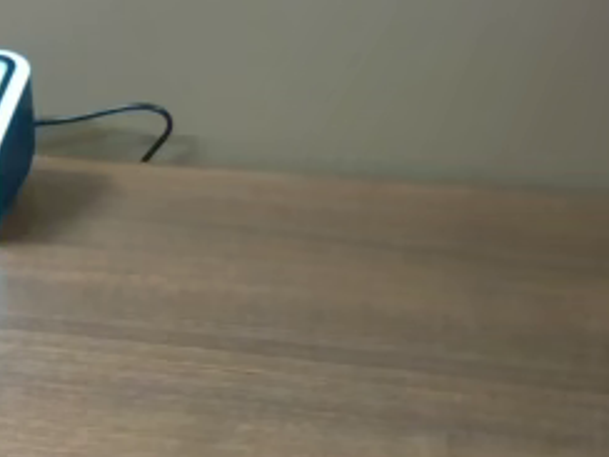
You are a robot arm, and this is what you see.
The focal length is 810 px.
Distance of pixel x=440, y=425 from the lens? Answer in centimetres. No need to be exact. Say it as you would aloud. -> thirty-seven centimetres
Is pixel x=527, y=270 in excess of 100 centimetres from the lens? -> no
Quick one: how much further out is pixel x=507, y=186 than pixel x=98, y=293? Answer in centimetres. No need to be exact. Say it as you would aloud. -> eighteen centimetres
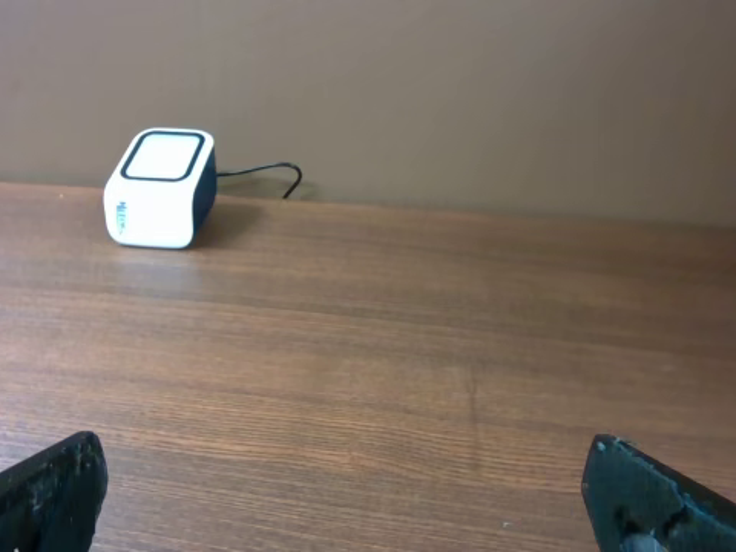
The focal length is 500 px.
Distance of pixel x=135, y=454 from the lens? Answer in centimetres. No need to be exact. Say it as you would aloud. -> twenty-eight centimetres
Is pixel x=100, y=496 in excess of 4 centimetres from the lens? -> yes
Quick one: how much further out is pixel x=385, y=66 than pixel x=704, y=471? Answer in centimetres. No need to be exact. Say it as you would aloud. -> twenty-four centimetres
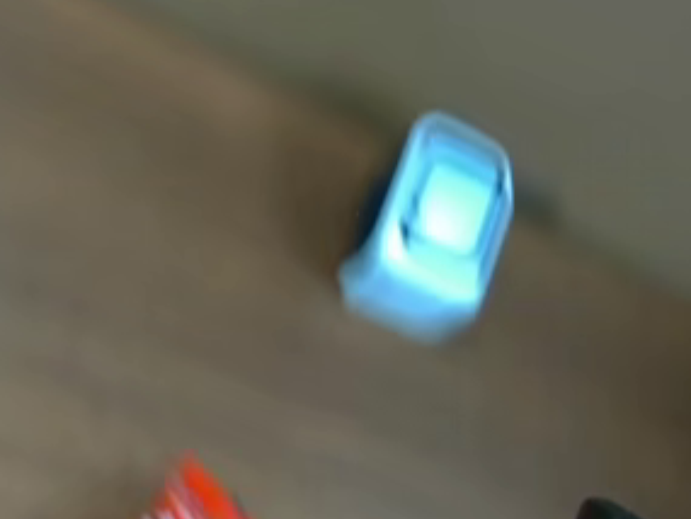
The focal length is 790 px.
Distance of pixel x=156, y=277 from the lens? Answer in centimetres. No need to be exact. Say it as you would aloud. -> fifty-one centimetres
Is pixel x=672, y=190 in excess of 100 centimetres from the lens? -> no
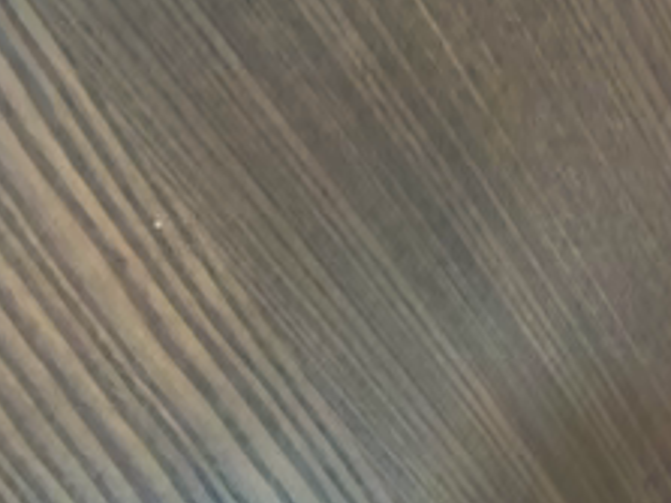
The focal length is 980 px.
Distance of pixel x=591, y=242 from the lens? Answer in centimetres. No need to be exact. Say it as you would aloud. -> twenty-two centimetres
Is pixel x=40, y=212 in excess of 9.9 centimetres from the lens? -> yes
